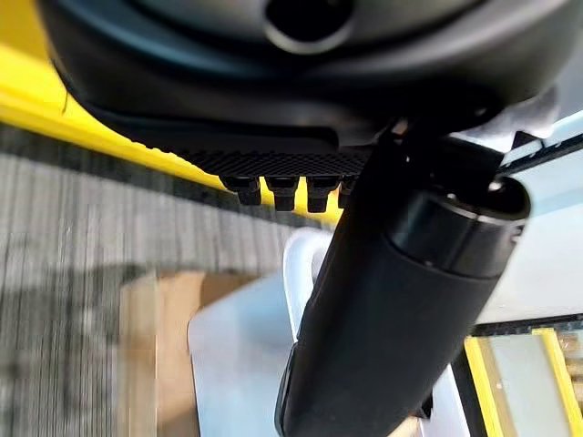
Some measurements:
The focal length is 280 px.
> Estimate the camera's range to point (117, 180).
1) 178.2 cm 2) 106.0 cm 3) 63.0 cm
3
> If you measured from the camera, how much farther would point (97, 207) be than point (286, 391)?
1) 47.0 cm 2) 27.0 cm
1
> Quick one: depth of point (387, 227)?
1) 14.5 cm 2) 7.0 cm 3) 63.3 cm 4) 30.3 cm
2
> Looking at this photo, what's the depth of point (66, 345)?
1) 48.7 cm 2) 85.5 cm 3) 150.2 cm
1
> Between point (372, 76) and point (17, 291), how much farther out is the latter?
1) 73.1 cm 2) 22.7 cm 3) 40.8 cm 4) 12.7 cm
3
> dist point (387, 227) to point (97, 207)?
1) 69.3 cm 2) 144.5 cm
1
